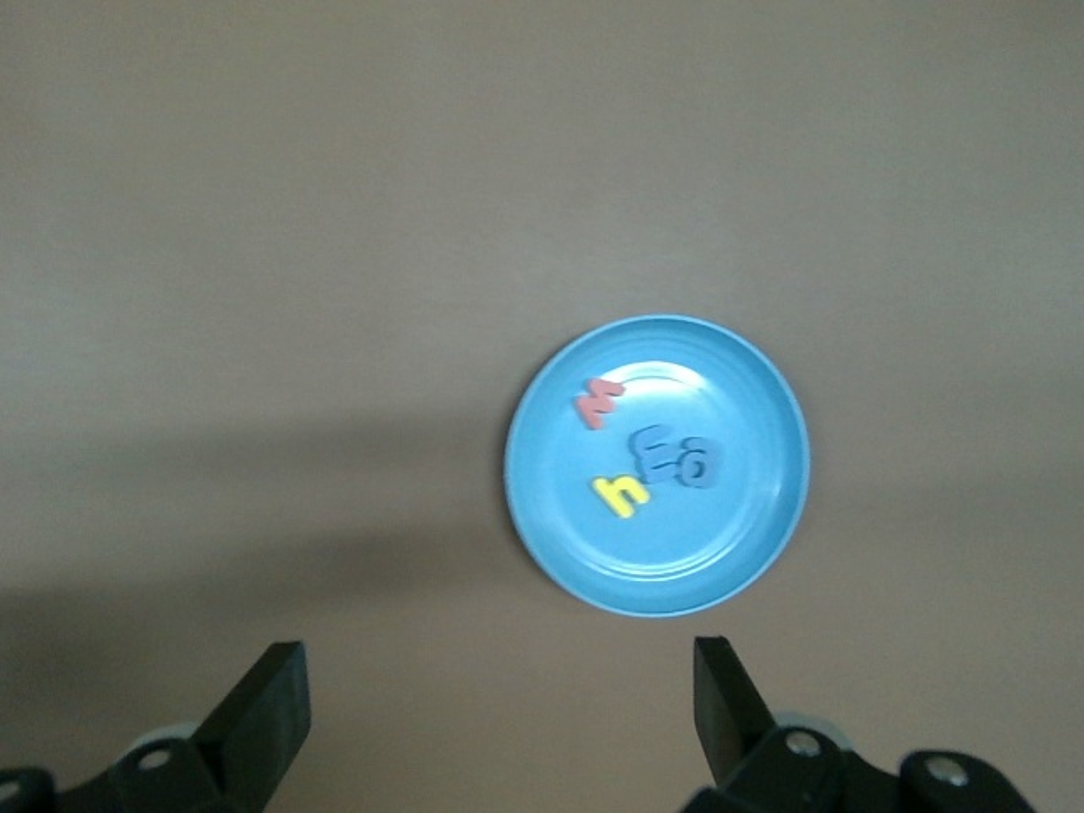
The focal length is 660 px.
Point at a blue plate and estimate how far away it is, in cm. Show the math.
Pixel: (656, 456)
Opposite edges: (505, 465), (808, 465)
Size in pixels = 808 − 505 = 303 px
Actual size ≈ 19.8 cm
Depth = focal length × actual size / size in pixels = 660 × 19.8 / 303 = 43.1 cm
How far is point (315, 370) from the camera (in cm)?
42.6
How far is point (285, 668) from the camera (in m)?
0.14
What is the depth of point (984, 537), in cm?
46.4
